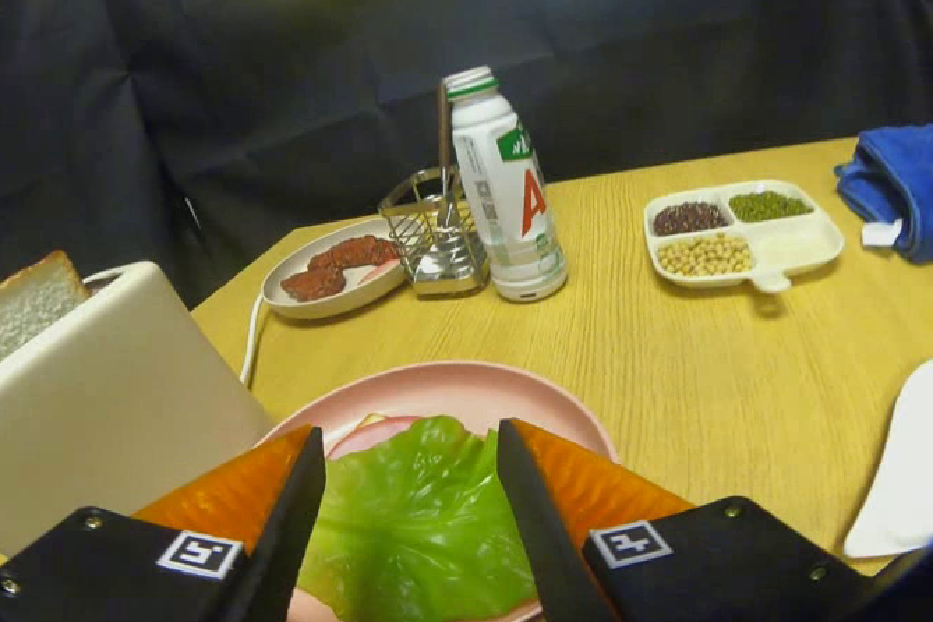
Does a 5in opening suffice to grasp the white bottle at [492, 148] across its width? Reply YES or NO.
YES
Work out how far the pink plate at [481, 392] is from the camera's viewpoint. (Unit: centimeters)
It's roughly 24.7cm from the lens.
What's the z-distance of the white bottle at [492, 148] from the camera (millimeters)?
301mm.
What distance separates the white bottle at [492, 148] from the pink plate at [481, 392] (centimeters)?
Straight line: 18.1cm.
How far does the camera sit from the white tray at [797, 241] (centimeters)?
Somewhere near 24.7cm.
